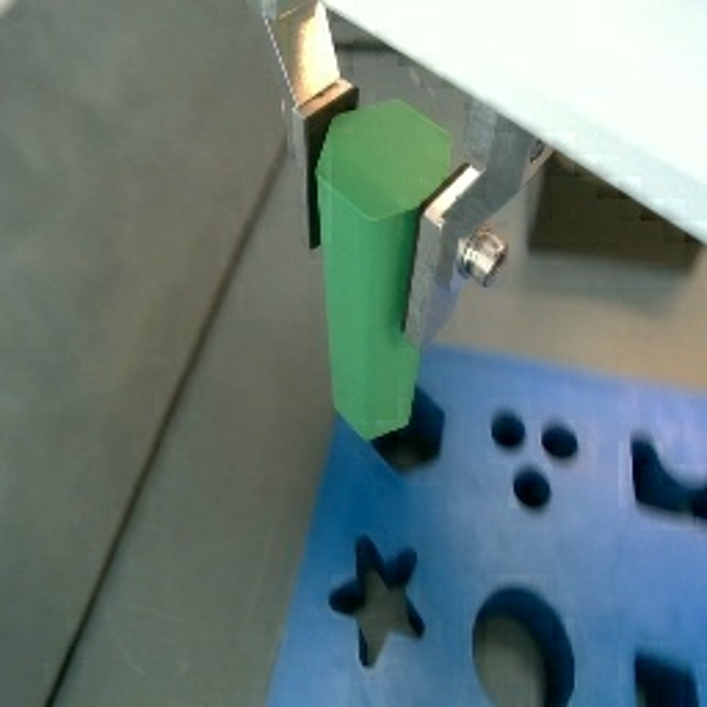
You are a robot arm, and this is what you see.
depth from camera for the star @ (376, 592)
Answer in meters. Approximately 0.250 meters.
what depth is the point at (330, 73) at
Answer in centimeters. Approximately 13.6 centimeters.
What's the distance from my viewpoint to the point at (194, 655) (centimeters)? Approximately 25.2 centimeters.
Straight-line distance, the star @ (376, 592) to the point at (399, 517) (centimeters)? Approximately 5.0 centimeters.
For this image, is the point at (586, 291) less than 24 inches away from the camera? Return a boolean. True
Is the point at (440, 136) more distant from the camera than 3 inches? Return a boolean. True
